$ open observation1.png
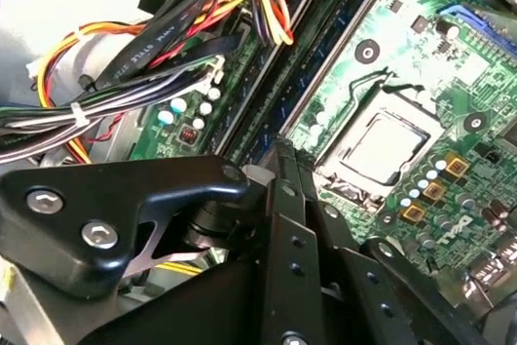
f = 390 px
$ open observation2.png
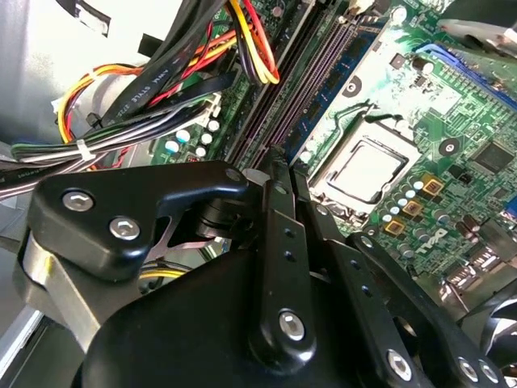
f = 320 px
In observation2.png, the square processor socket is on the right.
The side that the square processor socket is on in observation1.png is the right.
